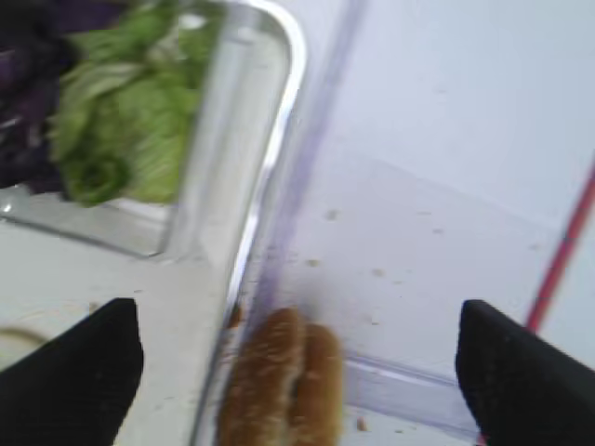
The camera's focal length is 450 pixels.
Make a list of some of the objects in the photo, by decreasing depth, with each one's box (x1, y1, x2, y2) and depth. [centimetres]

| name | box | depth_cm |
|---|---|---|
| white tray | [0, 0, 306, 446] | 29.8 |
| clear plastic container | [0, 3, 256, 259] | 28.9 |
| red stick | [525, 164, 595, 333] | 27.9 |
| green lettuce | [52, 0, 222, 206] | 26.3 |
| purple cabbage | [0, 0, 125, 193] | 25.0 |
| brown bread roll | [218, 308, 305, 446] | 22.7 |
| brown bread roll | [288, 324, 343, 446] | 21.8 |

